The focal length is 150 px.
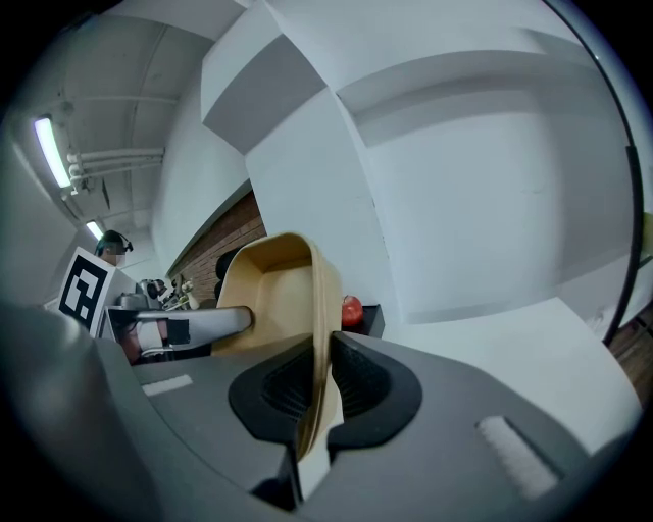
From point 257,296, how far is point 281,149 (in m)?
0.487

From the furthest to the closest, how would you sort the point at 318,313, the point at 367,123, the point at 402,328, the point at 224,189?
1. the point at 224,189
2. the point at 367,123
3. the point at 402,328
4. the point at 318,313

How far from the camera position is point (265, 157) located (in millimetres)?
470

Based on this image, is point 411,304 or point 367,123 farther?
point 411,304

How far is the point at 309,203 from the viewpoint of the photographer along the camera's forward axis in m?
0.445

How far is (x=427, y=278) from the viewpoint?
52.4 centimetres

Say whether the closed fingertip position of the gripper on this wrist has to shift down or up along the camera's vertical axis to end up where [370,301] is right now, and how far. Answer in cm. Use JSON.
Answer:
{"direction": "down", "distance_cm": 7.7}

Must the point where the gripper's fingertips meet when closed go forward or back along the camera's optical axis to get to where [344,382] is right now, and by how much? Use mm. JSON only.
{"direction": "back", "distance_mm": 19}

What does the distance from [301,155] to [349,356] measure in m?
0.496

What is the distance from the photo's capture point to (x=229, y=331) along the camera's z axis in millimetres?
117

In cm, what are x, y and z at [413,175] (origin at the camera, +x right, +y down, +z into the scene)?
(28.9, -27.6, 44.5)

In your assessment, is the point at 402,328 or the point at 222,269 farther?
the point at 222,269

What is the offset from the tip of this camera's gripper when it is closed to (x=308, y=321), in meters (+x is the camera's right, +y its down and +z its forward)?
(-0.010, 0.004, 0.024)

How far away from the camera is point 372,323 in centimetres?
36.0

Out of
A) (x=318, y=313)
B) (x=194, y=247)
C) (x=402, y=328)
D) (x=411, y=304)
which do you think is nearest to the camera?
(x=318, y=313)

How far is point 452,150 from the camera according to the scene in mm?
359

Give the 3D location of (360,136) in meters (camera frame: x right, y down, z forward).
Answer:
(0.120, -0.444, 0.472)

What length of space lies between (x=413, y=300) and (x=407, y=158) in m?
0.530

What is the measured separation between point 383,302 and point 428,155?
1.634ft

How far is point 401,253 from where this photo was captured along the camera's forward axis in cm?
54.2

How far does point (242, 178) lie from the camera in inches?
24.60

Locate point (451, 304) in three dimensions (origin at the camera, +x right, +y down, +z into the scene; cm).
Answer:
(48.6, 18.4, 49.8)

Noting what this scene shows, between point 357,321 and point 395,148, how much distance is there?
567 mm

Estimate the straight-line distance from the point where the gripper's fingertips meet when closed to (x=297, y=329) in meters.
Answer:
0.038

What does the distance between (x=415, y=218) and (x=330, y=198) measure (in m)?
0.310

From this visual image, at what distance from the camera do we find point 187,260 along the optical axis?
1.908 meters

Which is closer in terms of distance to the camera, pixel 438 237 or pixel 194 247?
pixel 438 237
